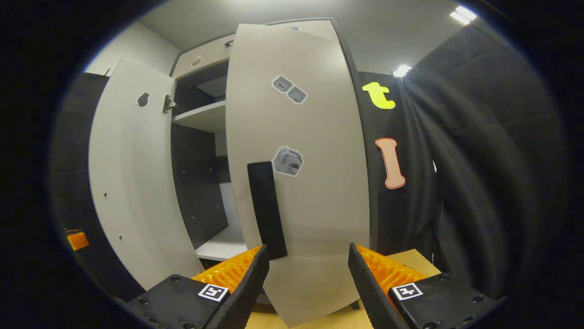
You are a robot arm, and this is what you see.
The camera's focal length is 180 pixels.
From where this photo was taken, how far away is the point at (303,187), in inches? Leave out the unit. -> 12.4
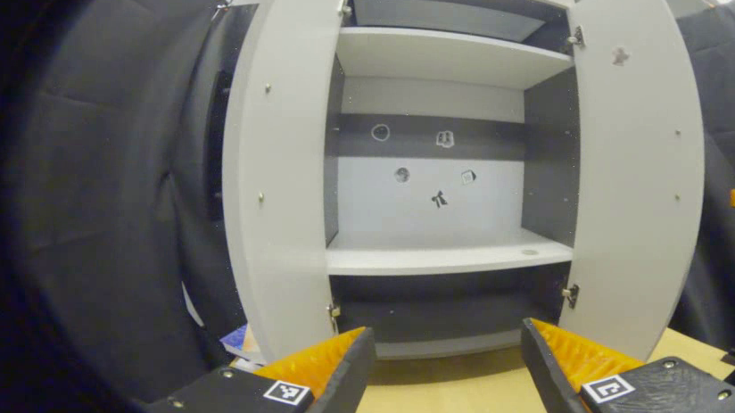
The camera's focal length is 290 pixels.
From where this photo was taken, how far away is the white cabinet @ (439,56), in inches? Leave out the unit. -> 20.2
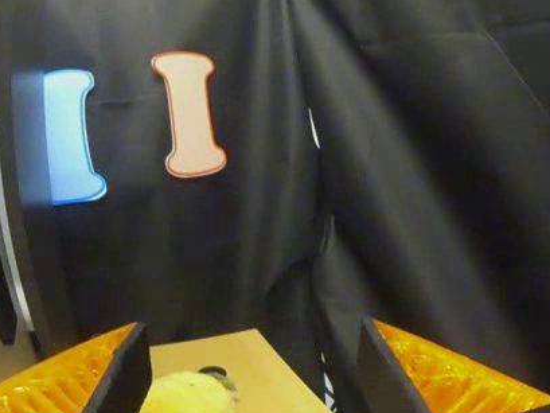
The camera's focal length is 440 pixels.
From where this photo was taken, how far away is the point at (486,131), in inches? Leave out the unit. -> 25.8
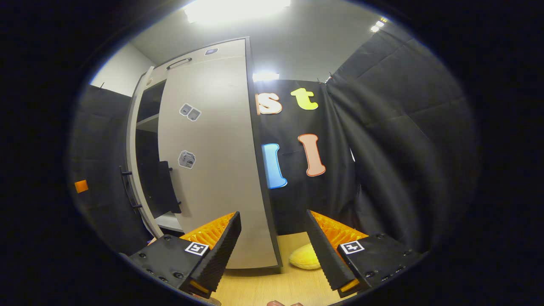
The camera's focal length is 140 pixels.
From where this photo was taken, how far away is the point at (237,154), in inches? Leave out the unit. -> 11.4
